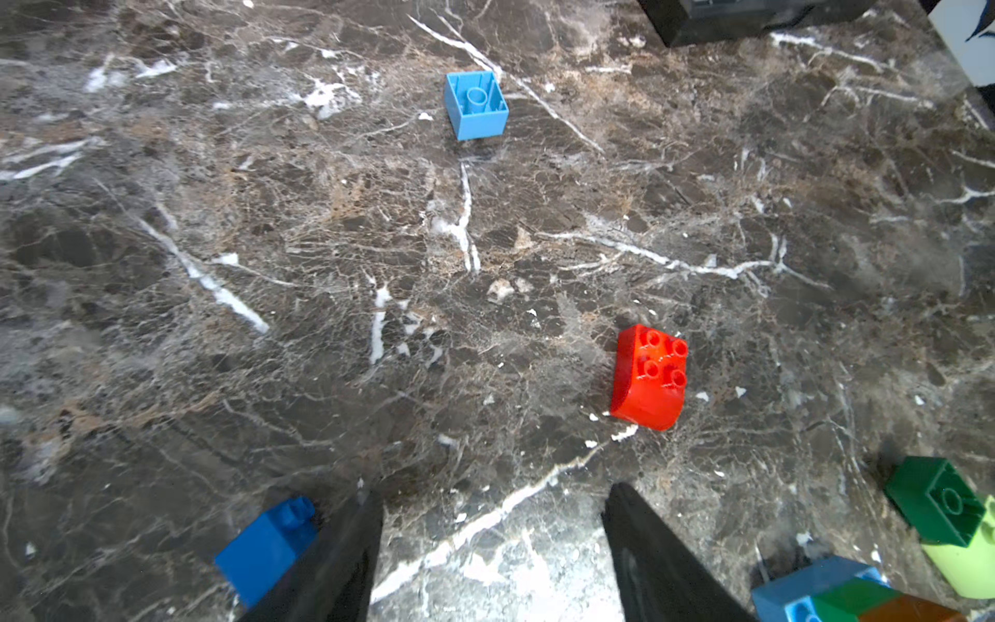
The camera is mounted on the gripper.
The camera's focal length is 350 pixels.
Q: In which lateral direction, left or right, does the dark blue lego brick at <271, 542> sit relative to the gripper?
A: With respect to the fingers, the dark blue lego brick at <271, 542> is located on the left.
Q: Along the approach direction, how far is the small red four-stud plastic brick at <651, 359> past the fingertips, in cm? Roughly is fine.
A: For the fingertips to be even with the small red four-stud plastic brick at <651, 359>, the arm must advance 9 cm.
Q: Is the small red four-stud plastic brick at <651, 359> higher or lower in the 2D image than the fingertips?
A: In the 2D image, the small red four-stud plastic brick at <651, 359> appears higher than the fingertips.
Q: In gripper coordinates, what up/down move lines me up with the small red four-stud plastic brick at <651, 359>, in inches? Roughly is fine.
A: The up/down offset of the small red four-stud plastic brick at <651, 359> from the tool axis, in the gripper frame, is 1 in down.
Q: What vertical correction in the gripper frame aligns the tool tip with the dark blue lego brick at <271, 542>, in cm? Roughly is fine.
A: For the arm to point straight at the dark blue lego brick at <271, 542>, its up/down shift in the tool frame is 4 cm down.
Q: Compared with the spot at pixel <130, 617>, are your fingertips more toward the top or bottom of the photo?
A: The fingertips are closer to the top edge than the spot at pixel <130, 617>.
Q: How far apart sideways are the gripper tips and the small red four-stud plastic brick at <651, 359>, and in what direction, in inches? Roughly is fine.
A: The side offset from the fingertips to the small red four-stud plastic brick at <651, 359> works out to 3 in to the right.
